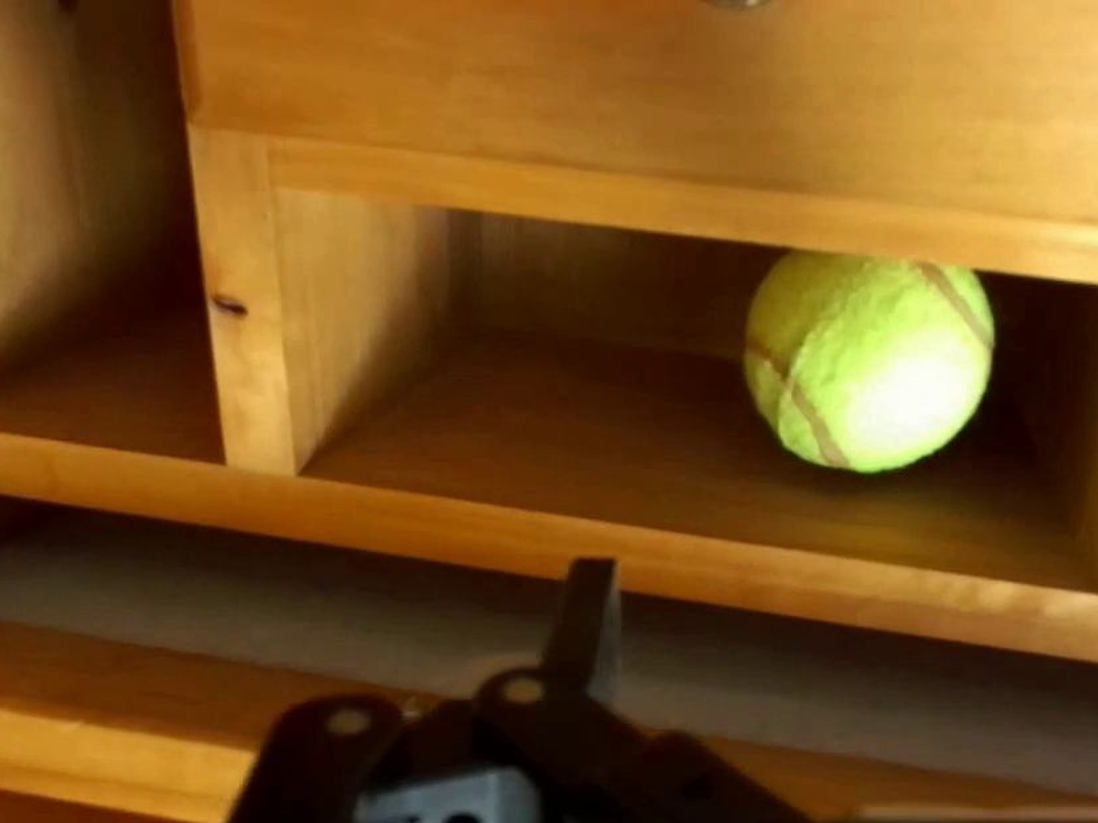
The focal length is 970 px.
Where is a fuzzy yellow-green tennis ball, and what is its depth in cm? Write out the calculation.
Location: (871, 327)
Endpoints: (744, 354), (988, 374)
Size in pixels = √((988 - 744)² + (374 - 354)²) = 245 px
Actual size ≈ 6.2 cm
Depth = focal length × actual size / size in pixels = 970 × 6.2 / 245 = 24.5 cm
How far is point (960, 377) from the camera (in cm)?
24.2
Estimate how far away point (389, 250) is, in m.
0.27
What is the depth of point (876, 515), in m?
0.26
